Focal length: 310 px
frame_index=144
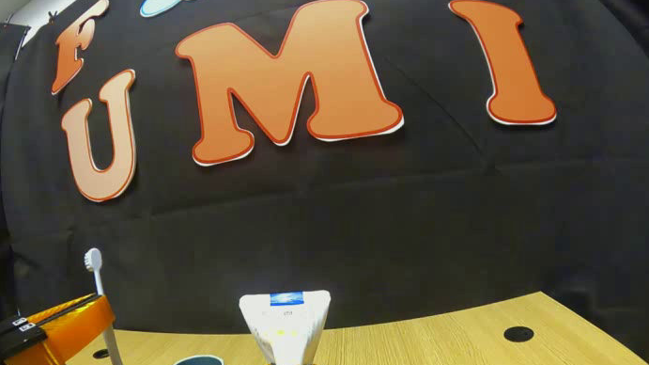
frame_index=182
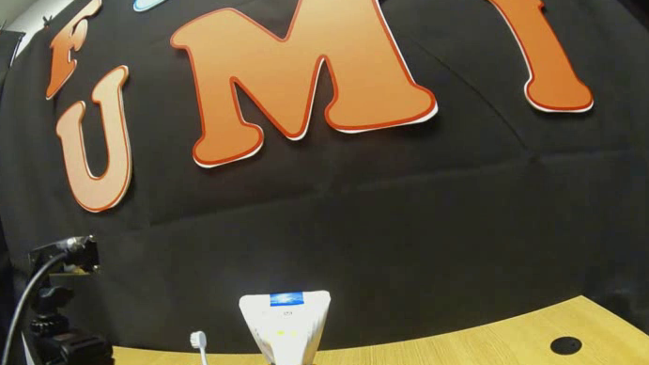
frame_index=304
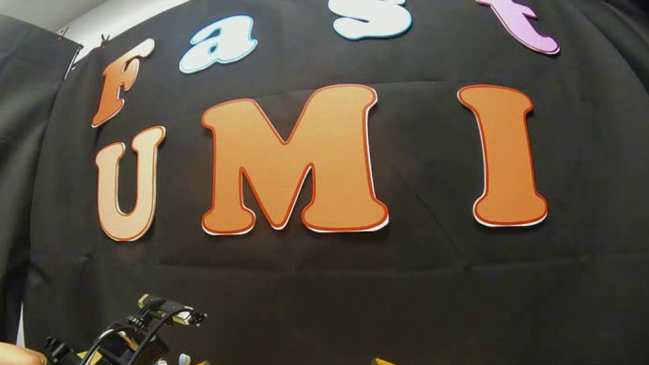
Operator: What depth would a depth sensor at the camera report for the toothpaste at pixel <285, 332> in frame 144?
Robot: It's about 12.8cm away.
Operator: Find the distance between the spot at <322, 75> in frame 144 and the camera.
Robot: Somewhere near 46.0cm.
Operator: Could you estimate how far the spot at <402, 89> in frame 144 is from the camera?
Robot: 44.7cm.
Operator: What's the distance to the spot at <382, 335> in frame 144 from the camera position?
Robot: It's about 44.2cm away.
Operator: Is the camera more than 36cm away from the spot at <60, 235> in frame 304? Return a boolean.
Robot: true
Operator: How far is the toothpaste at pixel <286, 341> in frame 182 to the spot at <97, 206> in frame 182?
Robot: approx 57.8cm
